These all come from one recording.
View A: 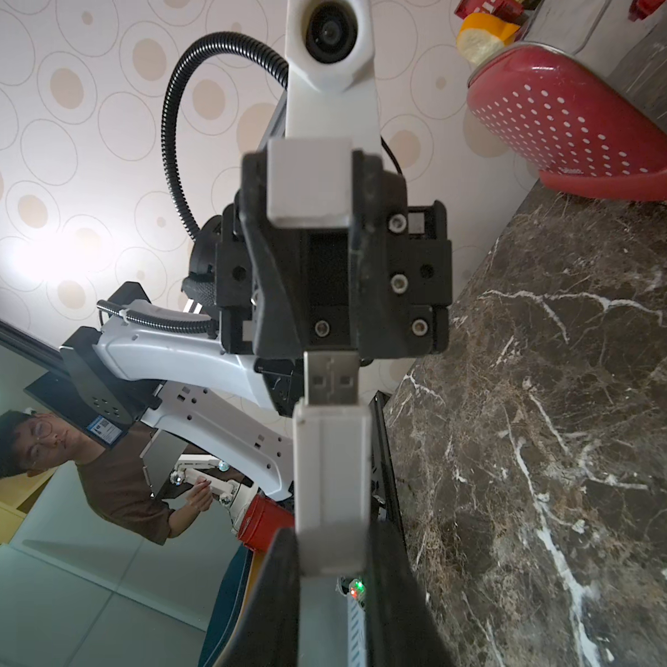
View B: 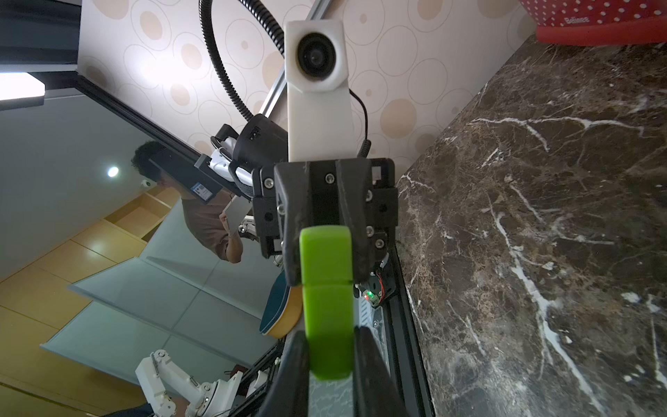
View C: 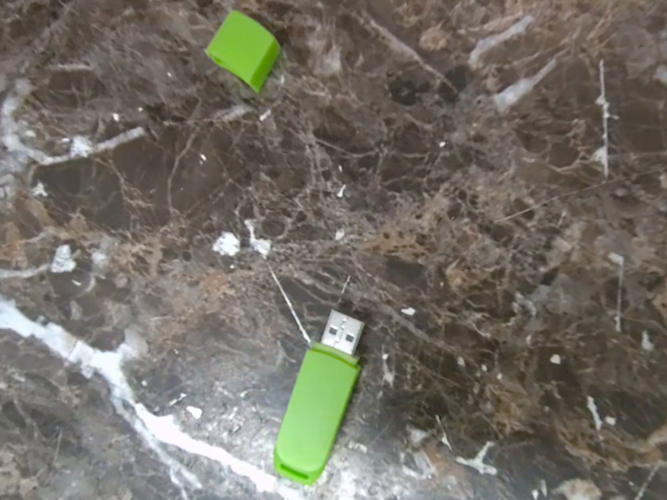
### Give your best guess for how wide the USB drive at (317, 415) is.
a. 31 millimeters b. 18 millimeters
b.

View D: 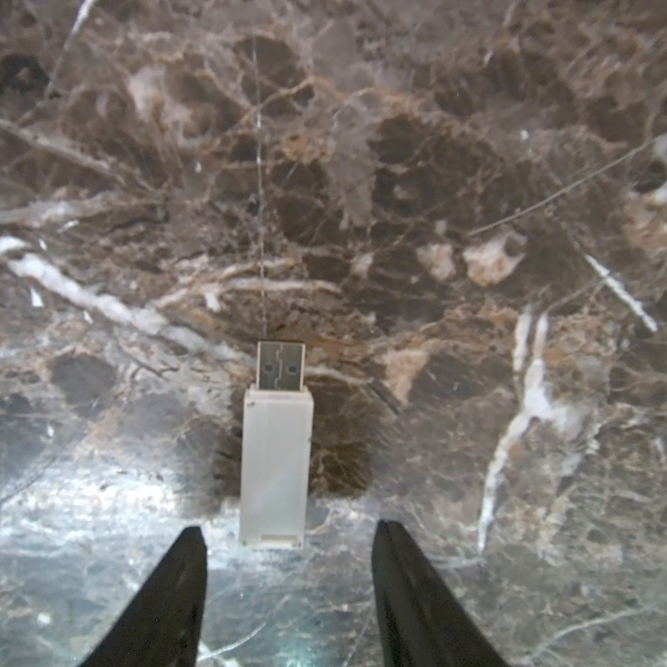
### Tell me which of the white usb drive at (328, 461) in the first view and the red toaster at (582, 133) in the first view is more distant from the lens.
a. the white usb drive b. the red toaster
b.

